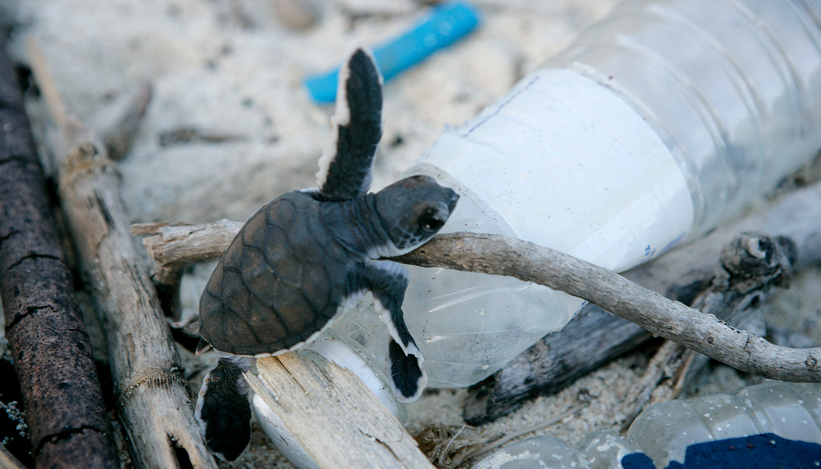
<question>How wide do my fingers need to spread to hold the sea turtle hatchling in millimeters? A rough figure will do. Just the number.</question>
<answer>53</answer>
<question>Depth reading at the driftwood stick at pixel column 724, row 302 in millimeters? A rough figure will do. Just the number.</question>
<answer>163</answer>
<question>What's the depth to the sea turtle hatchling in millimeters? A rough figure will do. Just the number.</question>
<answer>129</answer>
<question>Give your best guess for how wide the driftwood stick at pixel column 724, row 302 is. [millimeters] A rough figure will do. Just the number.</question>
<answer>13</answer>
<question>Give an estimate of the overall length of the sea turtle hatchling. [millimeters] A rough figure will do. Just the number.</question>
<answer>90</answer>
